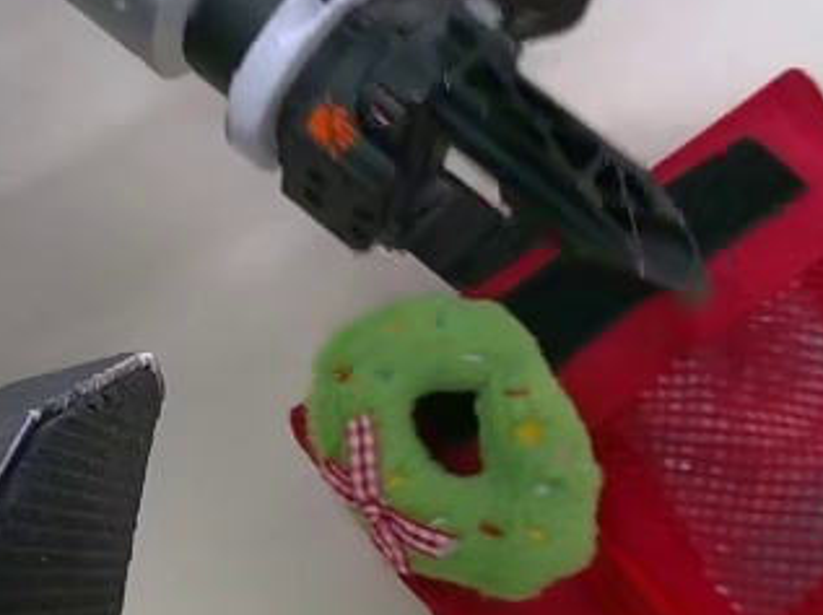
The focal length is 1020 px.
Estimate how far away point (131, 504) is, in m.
0.093
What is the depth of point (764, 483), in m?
0.266
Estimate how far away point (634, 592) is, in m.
0.256
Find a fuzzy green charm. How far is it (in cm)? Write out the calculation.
Position in the image: (507, 533)
Edge pixels: (373, 311), (539, 592)
Apparent size = √((539 − 373)² + (592 − 311)²) = 326 px
True size ≈ 8.1 cm
Depth = focal length × true size / apparent size = 1020 × 8.1 / 326 = 25.3 cm
